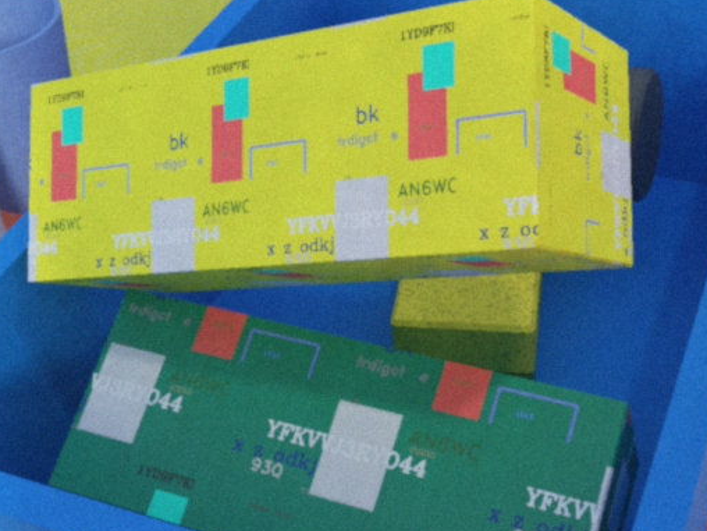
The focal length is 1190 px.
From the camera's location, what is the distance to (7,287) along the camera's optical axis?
1.409 ft

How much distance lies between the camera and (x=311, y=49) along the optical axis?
0.349 metres

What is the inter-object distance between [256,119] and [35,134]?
0.096 metres

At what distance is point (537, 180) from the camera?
1.011ft

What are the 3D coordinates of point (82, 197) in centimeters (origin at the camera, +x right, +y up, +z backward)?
(-9.0, 2.3, -39.6)

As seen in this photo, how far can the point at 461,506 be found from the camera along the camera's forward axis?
1.229 ft

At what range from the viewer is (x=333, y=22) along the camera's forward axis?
2.117 feet

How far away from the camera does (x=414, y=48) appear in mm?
330

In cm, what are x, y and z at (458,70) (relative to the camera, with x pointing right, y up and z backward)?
(2.8, 5.3, -32.2)

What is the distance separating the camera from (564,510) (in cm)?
36.6

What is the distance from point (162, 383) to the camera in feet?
1.378

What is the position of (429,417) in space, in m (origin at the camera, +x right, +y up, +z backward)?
(0.025, -0.050, -0.390)

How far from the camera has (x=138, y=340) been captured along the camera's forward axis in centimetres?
43.0
